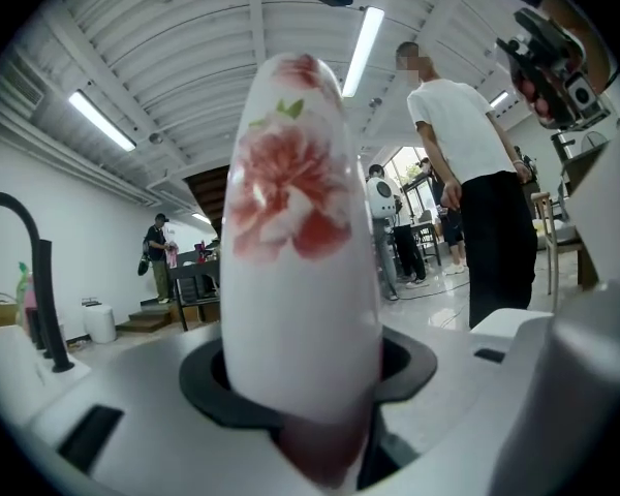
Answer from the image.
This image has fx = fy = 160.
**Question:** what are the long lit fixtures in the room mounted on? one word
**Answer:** Ceiling

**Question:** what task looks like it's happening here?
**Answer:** The gripper seems to be holding or handling a white object with a floral print.

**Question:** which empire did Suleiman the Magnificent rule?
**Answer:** Suleiman the Magnificent ruled the Ottoman Empire.

**Question:** Give the 3D distance separating the bottle located at (301, 236) and pixel (204, 196). Roughly is fine.
**Answer:** Approximately 405 cm

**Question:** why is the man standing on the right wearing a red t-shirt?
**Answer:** His t-shirt is actually white, not red.

**Question:** How far away from the viewer does the bottle located at (301, 236) sit? Roughly is fine.
**Answer:** Approximately 6 cm

**Question:** Pixel (194, 167): less than 500 cm from camera? Write 1 for yes and 0 for no.
**Answer:** 1

**Question:** From this vantage point, how far off is pixel (252, 188)? Roughly is fine.
**Answer:** Approximately 6 cm

